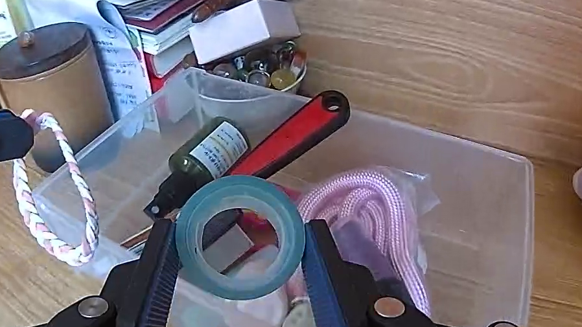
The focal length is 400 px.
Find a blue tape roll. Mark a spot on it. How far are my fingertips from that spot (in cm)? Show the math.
Where the fingertips would meet: pixel (239, 244), depth ≈ 12.9 cm
Blue tape roll: pixel (238, 190), depth ≈ 12.5 cm
Ahead = object depth - fingertip depth = 12.5 - 12.9 = -0.4 cm
Right of the fingertips ≈ 0.0 cm
Down from the fingertips ≈ -1.9 cm
Total distance = √(ahead² + right² + down²) = √((-0.4)² + 0.0² + (-1.9)²) = 1.9 cm
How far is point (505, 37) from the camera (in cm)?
26.7
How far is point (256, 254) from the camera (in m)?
0.233
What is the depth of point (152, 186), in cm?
29.7
